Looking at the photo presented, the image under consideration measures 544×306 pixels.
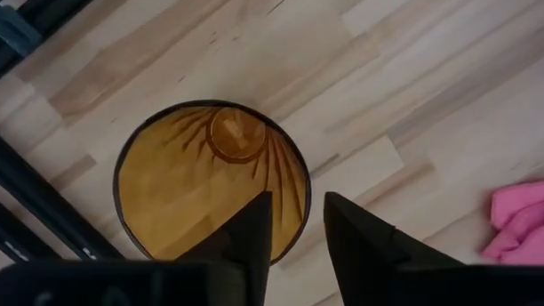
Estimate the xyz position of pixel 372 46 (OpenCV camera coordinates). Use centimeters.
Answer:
(9.2, -9.8, 26.4)

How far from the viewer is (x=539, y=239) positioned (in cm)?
29.9

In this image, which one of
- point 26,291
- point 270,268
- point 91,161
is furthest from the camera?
point 270,268

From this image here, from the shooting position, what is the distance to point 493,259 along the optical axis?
0.323 metres

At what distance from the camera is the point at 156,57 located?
26.2cm

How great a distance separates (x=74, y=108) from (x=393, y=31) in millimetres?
305

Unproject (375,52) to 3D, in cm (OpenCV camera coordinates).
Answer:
(9.6, -9.2, 26.6)

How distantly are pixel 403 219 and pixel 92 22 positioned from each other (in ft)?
1.182

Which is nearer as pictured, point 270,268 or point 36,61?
point 36,61

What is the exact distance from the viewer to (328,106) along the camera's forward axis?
278mm

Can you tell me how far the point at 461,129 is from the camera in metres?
0.288

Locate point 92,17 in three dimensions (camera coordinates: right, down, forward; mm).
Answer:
(-156, -117, 251)

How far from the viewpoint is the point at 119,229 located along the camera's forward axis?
30.8 cm

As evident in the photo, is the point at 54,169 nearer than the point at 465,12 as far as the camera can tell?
No

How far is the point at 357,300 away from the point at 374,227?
0.020 meters

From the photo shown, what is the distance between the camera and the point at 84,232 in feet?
0.969

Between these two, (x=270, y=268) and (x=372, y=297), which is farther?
(x=270, y=268)

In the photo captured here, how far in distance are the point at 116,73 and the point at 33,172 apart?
0.132m

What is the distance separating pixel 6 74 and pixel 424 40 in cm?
38.1

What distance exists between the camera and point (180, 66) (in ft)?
0.867

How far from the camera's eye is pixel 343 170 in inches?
11.68

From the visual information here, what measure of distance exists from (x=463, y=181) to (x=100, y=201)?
1.266 ft

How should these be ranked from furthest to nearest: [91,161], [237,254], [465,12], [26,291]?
[91,161], [465,12], [237,254], [26,291]
